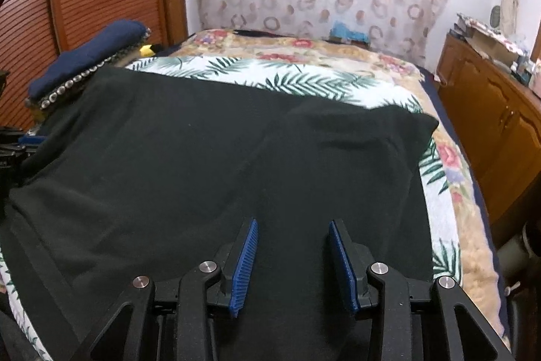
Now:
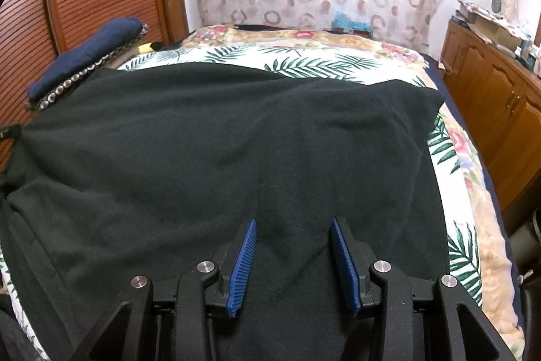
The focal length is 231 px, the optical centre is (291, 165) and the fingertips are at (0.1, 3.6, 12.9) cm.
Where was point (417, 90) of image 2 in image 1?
[411, 115]
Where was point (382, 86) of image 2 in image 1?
[378, 111]
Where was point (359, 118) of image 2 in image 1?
[355, 139]
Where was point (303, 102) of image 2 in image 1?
[304, 122]
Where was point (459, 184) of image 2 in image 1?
[446, 203]
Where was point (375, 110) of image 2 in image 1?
[371, 132]
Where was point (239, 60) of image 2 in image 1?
[242, 73]
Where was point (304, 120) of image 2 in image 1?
[304, 138]
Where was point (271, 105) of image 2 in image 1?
[273, 123]
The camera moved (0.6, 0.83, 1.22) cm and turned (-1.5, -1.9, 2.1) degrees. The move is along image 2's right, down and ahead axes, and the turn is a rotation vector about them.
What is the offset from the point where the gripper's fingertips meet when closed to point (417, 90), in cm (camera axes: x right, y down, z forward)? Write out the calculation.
In image 1: (411, 115)
Lens distortion: too large to triangulate
Depth ≈ 18.1 cm
Right of the camera ≈ 11.5 cm
Down from the camera ≈ -6.8 cm
From the fingertips = (right, down, depth) − fingertips = (11.5, -6.8, 18.1) − (0.1, 3.6, 12.9) = (11.4, -10.4, 5.2) cm
If I closed now, would that point be between the fingertips? no
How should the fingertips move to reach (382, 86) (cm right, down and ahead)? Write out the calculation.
In image 1: (378, 111)
Lens distortion: too large to triangulate
Depth ≈ 17.7 cm
Right of the camera ≈ 7.7 cm
Down from the camera ≈ -6.6 cm
From the fingertips = (right, down, depth) − fingertips = (7.7, -6.6, 17.7) − (0.1, 3.6, 12.9) = (7.6, -10.2, 4.8) cm
If I closed now, would that point be between the fingertips? no
